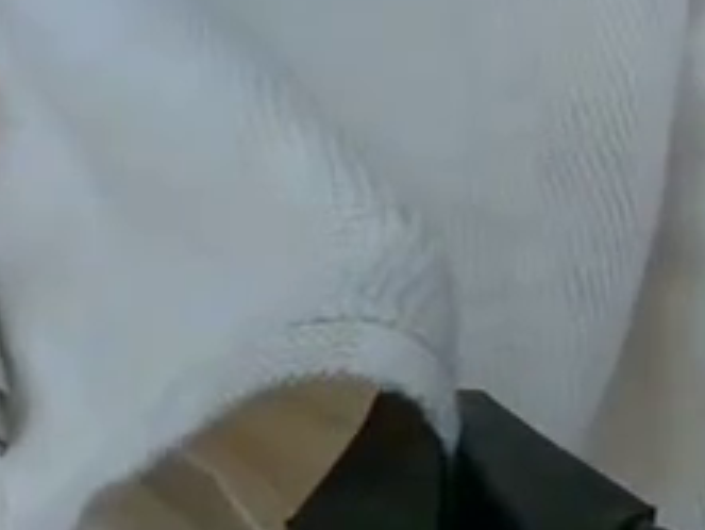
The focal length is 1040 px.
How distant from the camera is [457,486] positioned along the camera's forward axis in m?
0.090

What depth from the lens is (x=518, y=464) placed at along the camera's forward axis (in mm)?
87

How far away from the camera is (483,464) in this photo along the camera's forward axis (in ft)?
0.289

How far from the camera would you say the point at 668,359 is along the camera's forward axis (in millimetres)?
179
